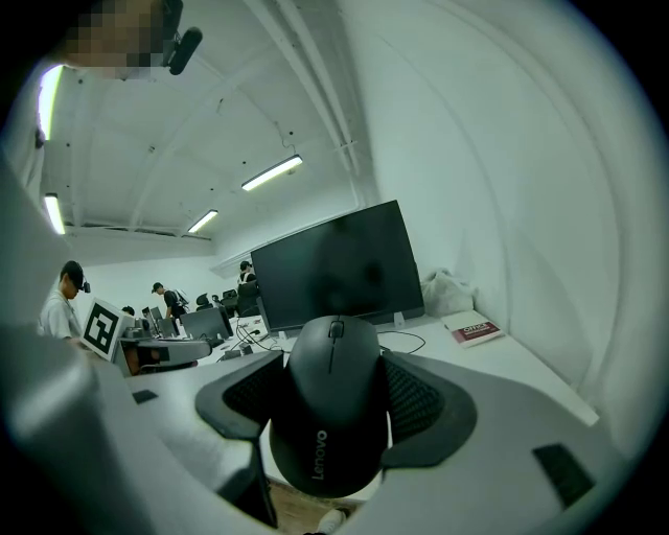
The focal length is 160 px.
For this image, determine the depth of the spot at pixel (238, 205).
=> Looks like 3365 mm.
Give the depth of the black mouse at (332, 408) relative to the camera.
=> 72 mm or so.
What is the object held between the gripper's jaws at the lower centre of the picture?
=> A computer mouse
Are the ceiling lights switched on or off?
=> Switched on
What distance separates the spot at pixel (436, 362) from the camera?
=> Its depth is about 74 mm.
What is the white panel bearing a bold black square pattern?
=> It is a board printed with a fiducial marker.
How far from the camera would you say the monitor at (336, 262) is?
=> Looks like 529 mm.
